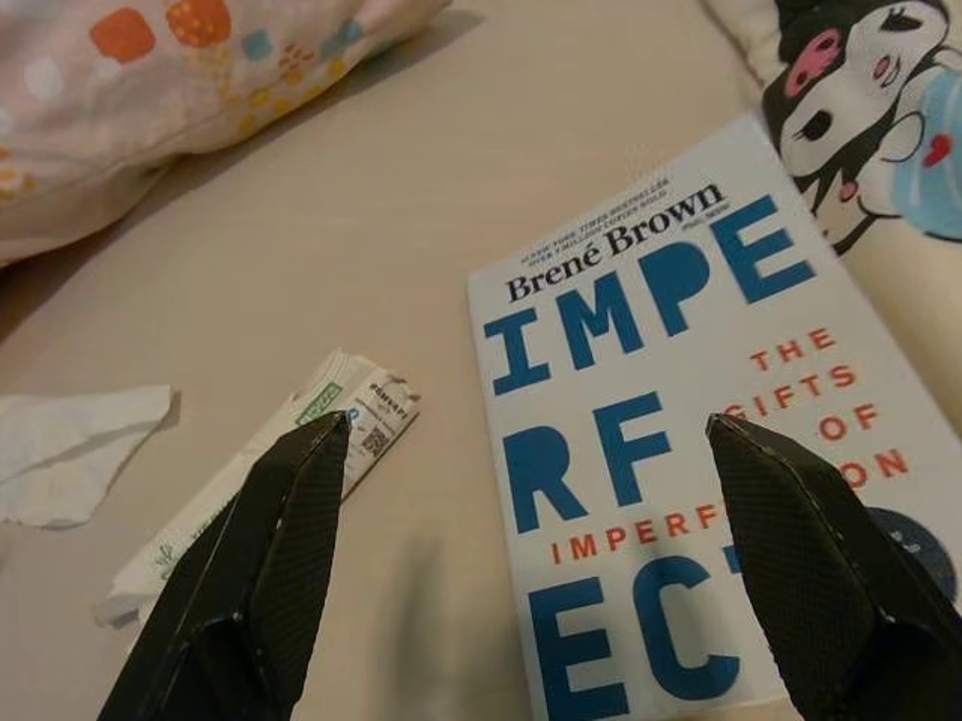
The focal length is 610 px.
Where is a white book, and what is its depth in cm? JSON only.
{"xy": [683, 437], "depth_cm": 20.8}
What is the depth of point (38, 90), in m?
0.312
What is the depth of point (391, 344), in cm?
28.6
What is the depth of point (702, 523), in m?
0.191
